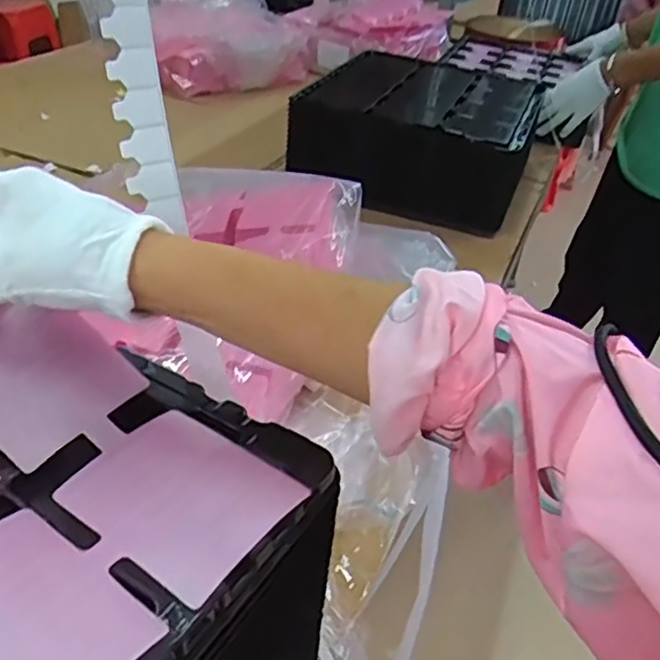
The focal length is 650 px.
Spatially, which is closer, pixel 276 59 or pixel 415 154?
pixel 415 154

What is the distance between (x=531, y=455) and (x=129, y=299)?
187 millimetres

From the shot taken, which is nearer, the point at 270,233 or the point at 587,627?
the point at 587,627

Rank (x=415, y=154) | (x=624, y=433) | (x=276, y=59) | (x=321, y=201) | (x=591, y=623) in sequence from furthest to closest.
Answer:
(x=276, y=59) > (x=415, y=154) > (x=321, y=201) > (x=591, y=623) > (x=624, y=433)

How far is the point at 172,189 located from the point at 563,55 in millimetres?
1332

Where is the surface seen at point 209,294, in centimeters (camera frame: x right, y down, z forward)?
(-5.4, -1.6, 29.3)

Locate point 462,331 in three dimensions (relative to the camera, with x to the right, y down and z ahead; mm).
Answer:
(58, 1, 284)

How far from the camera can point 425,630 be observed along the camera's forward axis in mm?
1164

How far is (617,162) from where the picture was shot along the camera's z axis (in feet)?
4.523

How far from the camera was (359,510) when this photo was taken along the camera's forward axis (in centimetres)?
53.1

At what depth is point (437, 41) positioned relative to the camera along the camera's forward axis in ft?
5.022

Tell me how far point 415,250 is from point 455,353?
368 millimetres

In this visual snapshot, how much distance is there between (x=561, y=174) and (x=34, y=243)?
7.454 ft

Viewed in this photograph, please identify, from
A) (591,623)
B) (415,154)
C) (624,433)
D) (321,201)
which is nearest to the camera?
(624,433)

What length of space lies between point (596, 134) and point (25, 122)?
1598 millimetres

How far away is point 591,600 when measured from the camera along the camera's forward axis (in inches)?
10.27

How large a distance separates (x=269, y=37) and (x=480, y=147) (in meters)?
0.749

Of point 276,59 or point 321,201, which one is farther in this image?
point 276,59

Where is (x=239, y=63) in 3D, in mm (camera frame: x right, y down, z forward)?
(-192, -566, 1391)

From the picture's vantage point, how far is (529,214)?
3.354ft

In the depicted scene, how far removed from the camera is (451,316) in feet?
0.926

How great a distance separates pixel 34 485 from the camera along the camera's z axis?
28.7 cm

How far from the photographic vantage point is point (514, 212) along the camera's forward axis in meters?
0.996
